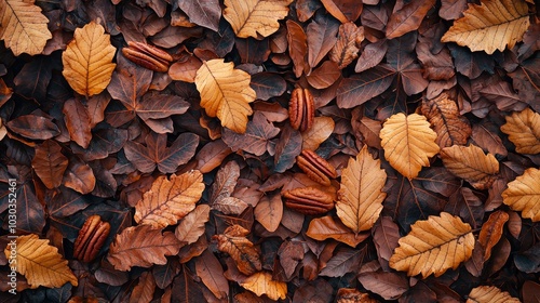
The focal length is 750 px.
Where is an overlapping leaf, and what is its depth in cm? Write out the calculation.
Pixel: (433, 246)
Edge pixels: (390, 265), (471, 231)
Apparent size = sqrt((471 - 390)^2 + (265 - 231)^2) = 88 px
Real size ≈ 6.6 cm
Distance from the camera = focal length * real size / apparent size = 750 * 6.6 / 88 = 56.2 cm
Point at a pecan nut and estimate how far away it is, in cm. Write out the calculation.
Pixel: (147, 56)
Edge pixels: (123, 48), (170, 64)
Apparent size = sqrt((170 - 123)^2 + (64 - 48)^2) = 50 px
Real size ≈ 3.7 cm
Distance from the camera = focal length * real size / apparent size = 750 * 3.7 / 50 = 55.5 cm
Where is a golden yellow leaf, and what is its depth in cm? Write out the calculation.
Pixel: (361, 192)
Edge pixels: (355, 233), (366, 146)
Apparent size = sqrt((366 - 355)^2 + (233 - 146)^2) = 88 px
Real size ≈ 6.5 cm
Distance from the camera = focal length * real size / apparent size = 750 * 6.5 / 88 = 55.4 cm
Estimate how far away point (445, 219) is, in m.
0.564
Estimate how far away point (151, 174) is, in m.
0.572
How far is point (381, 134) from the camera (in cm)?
56.1
